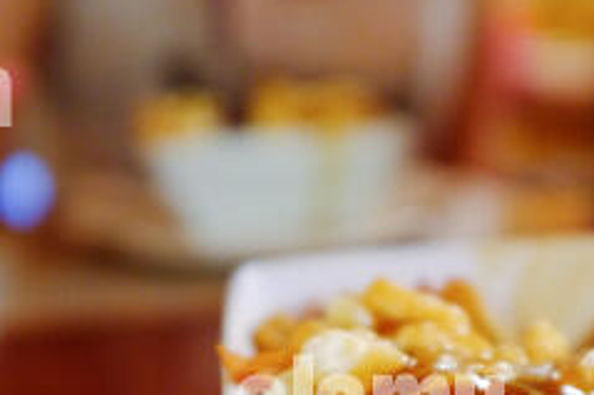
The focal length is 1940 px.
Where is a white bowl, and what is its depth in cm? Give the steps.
Position in the image: (279, 182)
Opposite edges: (160, 192), (401, 167)
Span in the image = √((401 − 160)² + (192 − 167)²) = 242 px
Real span ≈ 13.9 cm
Distance = focal length × real span / span in the image = 1940 × 13.9 / 242 = 111.4 cm
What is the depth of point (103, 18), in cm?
144.9
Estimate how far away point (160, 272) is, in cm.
110.9
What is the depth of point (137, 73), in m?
1.464
